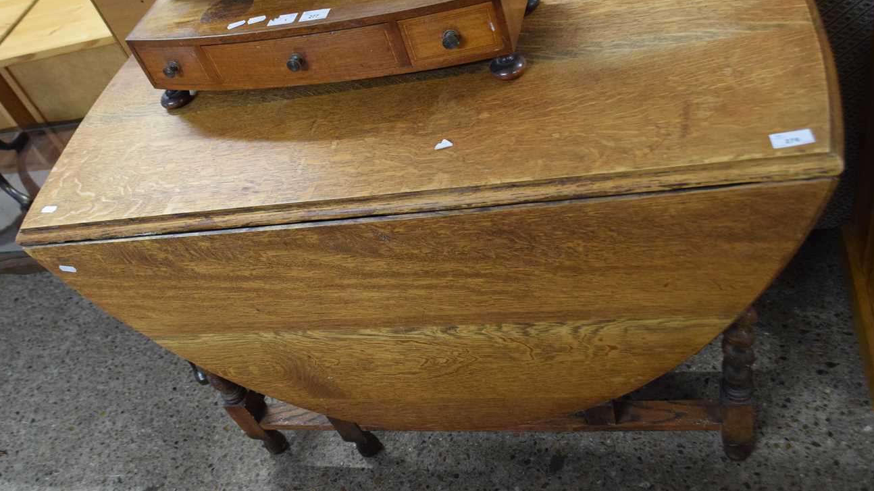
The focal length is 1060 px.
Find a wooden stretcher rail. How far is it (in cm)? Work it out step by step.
Location: (564, 423)
Edge pixels: (260, 423), (718, 415)
Size in the image = √((718 − 260)² + (423 − 415)²) = 458 px
Real size ≈ 64.2 cm
Depth = focal length × real size ÷ size in the image = 1060 × 64.2 ÷ 458 = 148.6 cm
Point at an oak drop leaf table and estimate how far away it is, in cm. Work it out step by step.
Location: (481, 219)
Edge pixels: (73, 286), (839, 128)
Size in the image = √((839 − 73)² + (286 − 128)²) = 782 px
Real size ≈ 93.6 cm
Depth = focal length × real size ÷ size in the image = 1060 × 93.6 ÷ 782 = 126.9 cm
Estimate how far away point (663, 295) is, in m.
1.199
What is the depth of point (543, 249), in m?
1.181
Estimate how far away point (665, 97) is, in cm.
115.8
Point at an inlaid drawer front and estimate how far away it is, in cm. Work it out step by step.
Location: (304, 59)
Edge pixels: (215, 65), (392, 51)
Size in the image = √((392 − 215)² + (65 − 51)²) = 178 px
Real size ≈ 21.8 cm
Depth = focal length × real size ÷ size in the image = 1060 × 21.8 ÷ 178 = 129.8 cm
